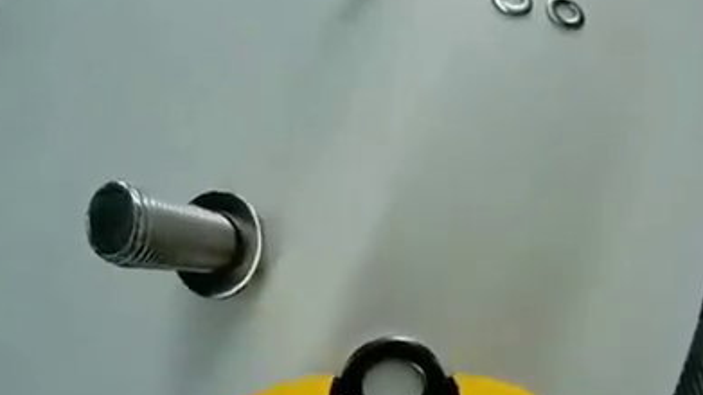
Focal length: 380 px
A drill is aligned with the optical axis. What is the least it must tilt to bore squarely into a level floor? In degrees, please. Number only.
13
